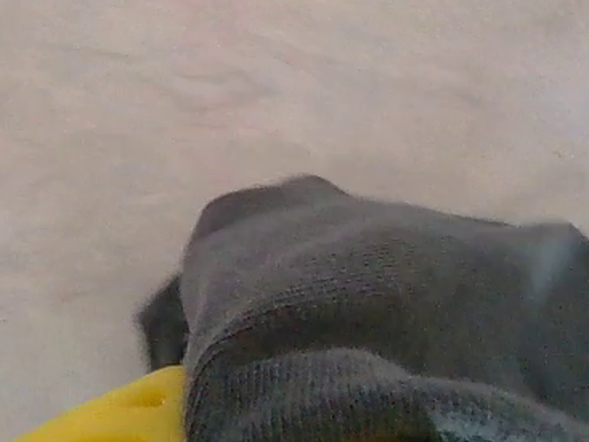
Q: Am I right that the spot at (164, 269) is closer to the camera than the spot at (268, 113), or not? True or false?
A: true
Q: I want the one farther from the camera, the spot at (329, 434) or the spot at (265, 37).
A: the spot at (265, 37)
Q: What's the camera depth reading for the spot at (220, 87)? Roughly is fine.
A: 43 cm
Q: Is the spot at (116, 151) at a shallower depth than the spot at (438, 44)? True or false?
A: true
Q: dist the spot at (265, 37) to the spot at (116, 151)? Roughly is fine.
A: 14 cm
